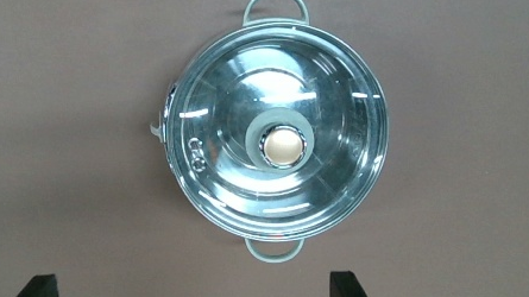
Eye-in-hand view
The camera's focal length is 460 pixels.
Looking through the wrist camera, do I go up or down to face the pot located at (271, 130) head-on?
up

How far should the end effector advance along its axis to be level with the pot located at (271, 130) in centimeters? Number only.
28.9

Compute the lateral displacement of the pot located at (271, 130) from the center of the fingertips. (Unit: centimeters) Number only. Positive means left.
-5.9

